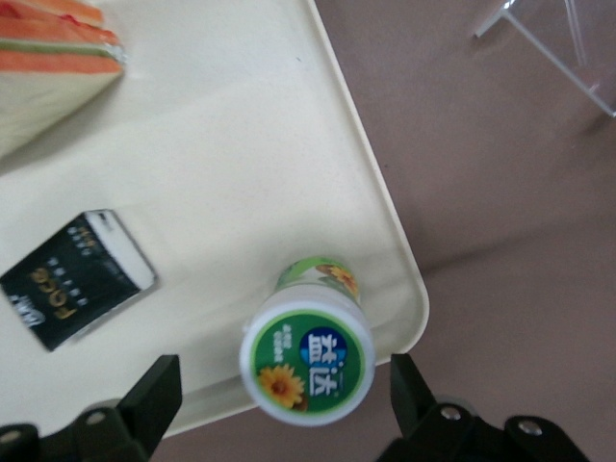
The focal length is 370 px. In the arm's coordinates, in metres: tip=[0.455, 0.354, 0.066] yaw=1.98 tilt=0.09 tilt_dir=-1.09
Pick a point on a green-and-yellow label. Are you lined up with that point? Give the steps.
Green-and-yellow label: pixel (306, 358)
Going straight down, the gripper lands at: (288, 358)
Gap right in the image ≈ 0.008 m
Gap up in the image ≈ 0.004 m
Image right, in the arm's axes = (cos(yaw), sin(yaw)) = (cos(1.98), sin(1.98)) = (-0.398, 0.917)
Image up, in the arm's axes = (-sin(yaw), cos(yaw)) = (-0.917, -0.398)
Move = gap right × image right + gap up × image up = 0.008 × (-0.398, 0.917) + 0.004 × (-0.917, -0.398) = (-0.007, 0.006) m
Target = tip + move = (0.455, 0.354) + (-0.007, 0.006) = (0.448, 0.360) m
Length of the move = √((-0.007)² + 0.006²) = 0.009 m
Lined up (within 0.02 m)? 0.009 < 0.02, so yes
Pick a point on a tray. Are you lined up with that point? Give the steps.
Tray: pixel (241, 144)
Going straight down, the gripper lands at: (288, 358)
Gap right in the image ≈ -0.038 m
Gap up in the image ≈ 0.095 m
Image right, in the arm's axes = (cos(yaw), sin(yaw)) = (cos(1.98), sin(1.98)) = (-0.398, 0.917)
Image up, in the arm's axes = (-sin(yaw), cos(yaw)) = (-0.917, -0.398)
Move = gap right × image right + gap up × image up = -0.038 × (-0.398, 0.917) + 0.095 × (-0.917, -0.398) = (-0.072, -0.073) m
Target = tip + move = (0.455, 0.354) + (-0.072, -0.073) = (0.383, 0.281) m
Length of the move = √((-0.072)² + (-0.073)²) = 0.103 m
Lined up (within 0.02 m)? 0.103 ≥ 0.02, so no
